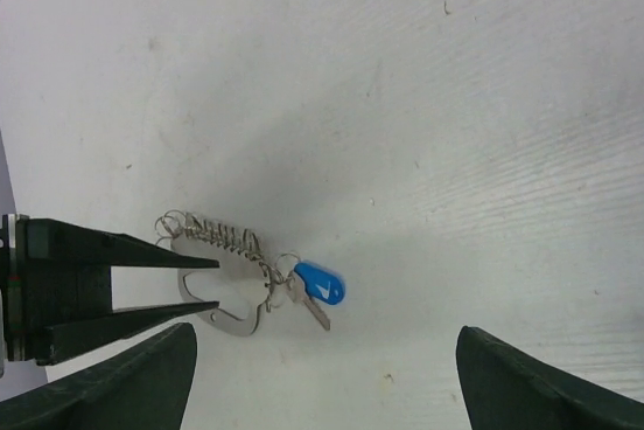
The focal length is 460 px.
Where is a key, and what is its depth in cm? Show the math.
Location: (296, 288)
Endpoints: (289, 278), (322, 327)
Apparent size = sqrt((322 - 289)**2 + (327 - 278)**2) = 59 px
Physical size ~ 4.6 cm
Depth = focal length * physical size / apparent size = 460 * 4.6 / 59 = 35.9 cm
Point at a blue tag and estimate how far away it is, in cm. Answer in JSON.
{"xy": [326, 288], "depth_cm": 33.3}
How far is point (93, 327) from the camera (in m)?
0.273
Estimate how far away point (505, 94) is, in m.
0.241
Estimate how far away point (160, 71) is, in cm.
44.3
